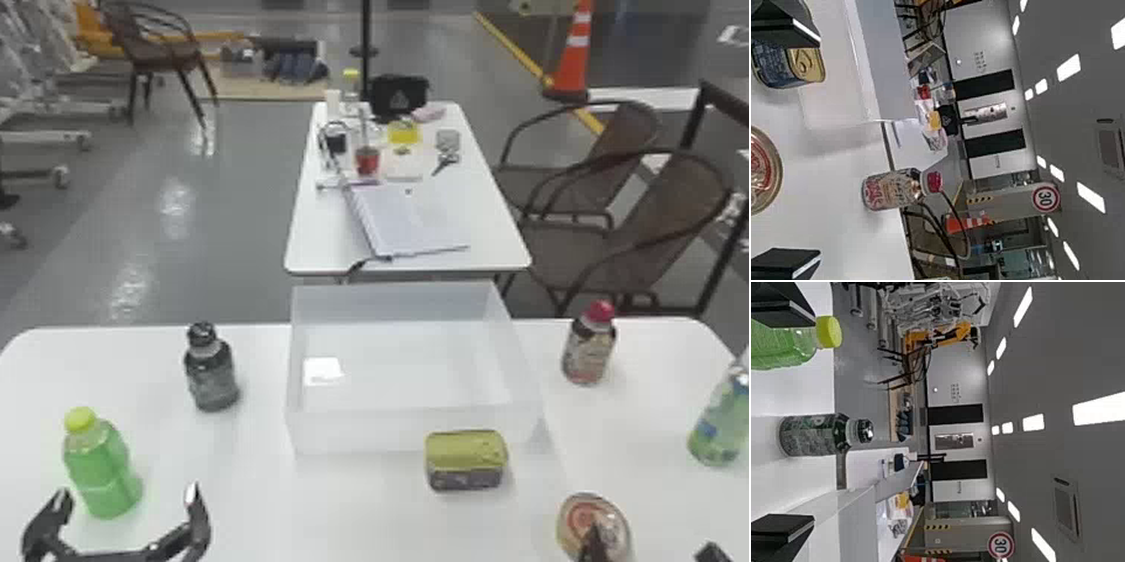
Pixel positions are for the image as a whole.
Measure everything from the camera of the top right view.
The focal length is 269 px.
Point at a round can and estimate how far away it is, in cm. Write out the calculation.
Location: (752, 169)
Endpoints: (753, 214), (755, 127)
Size in pixels = sqrt((755 - 753)^2 + (214 - 127)^2) = 87 px
True size ≈ 7.5 cm
Depth = focal length * true size / size in pixels = 269 * 7.5 / 87 = 23.2 cm
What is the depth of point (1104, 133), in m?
3.697
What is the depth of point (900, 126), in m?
1.065
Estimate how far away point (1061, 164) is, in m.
5.706
